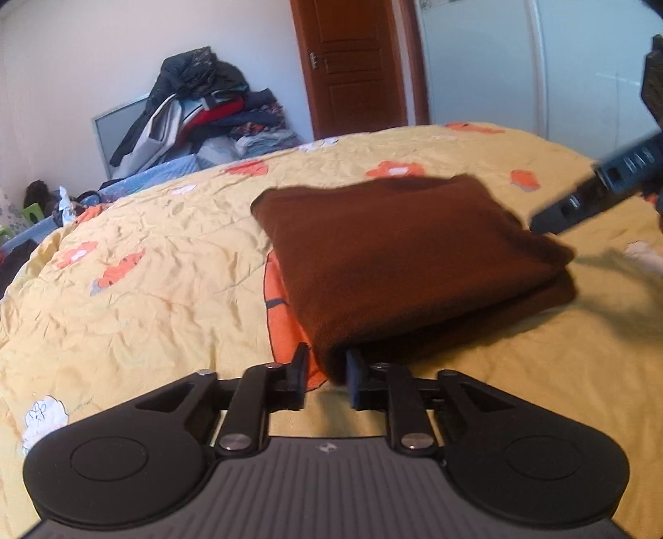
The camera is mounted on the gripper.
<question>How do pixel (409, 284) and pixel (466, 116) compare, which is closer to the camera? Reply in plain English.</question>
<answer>Comparing pixel (409, 284) with pixel (466, 116), the nearer to the camera is pixel (409, 284).</answer>
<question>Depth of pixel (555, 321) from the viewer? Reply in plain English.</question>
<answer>From the viewpoint of this photo, pixel (555, 321) is 6.9 inches away.</answer>
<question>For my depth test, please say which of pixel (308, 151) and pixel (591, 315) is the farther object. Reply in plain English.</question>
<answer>Between pixel (308, 151) and pixel (591, 315), the object deeper in the scene is pixel (308, 151).</answer>
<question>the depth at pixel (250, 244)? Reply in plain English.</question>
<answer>Seen from the camera, pixel (250, 244) lies at a depth of 13.0 inches.</answer>
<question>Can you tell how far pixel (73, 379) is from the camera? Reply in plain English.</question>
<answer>Along the camera's viewing axis, pixel (73, 379) is 7.3 inches out.</answer>
